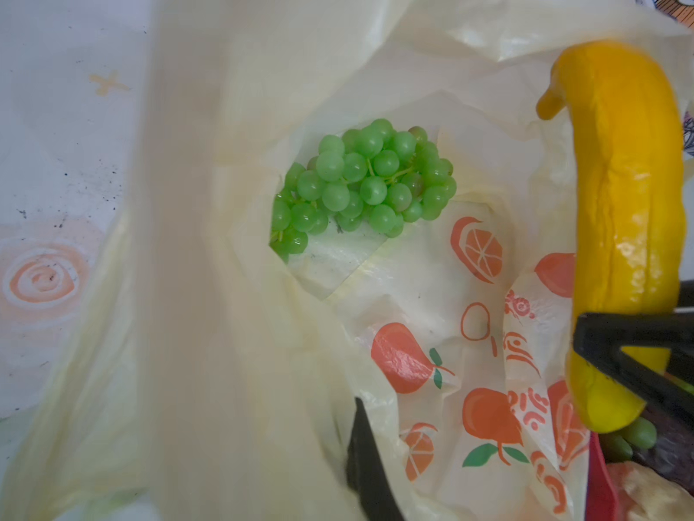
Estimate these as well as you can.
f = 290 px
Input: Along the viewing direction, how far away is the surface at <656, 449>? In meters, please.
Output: Its depth is about 0.205 m.
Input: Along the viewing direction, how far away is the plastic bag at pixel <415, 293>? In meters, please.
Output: Its depth is about 0.234 m.
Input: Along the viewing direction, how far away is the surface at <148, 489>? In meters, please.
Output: Its depth is about 0.146 m.
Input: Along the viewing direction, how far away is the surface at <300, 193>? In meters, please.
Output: Its depth is about 0.186 m.
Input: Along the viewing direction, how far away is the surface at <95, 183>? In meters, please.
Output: Its depth is about 0.182 m.
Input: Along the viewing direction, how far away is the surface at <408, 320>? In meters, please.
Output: Its depth is about 0.224 m.
